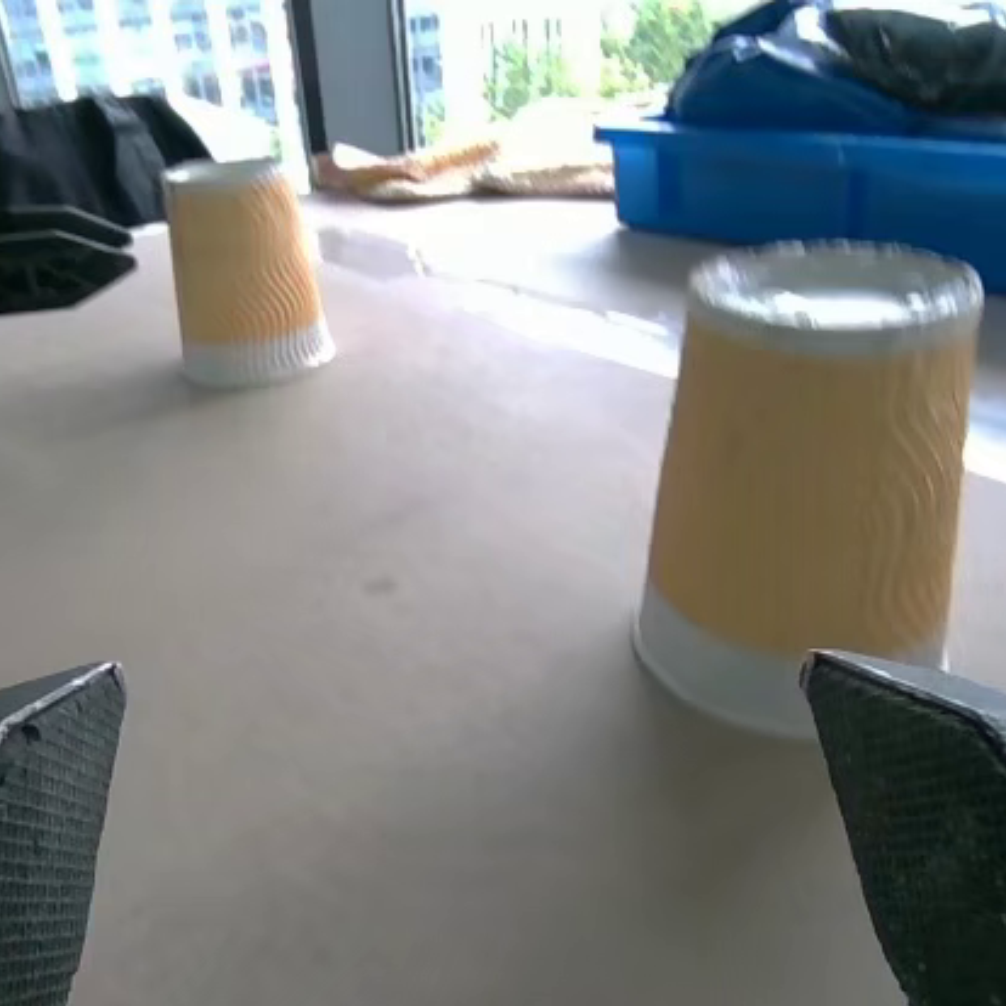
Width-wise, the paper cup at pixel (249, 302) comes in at 6 centimetres.
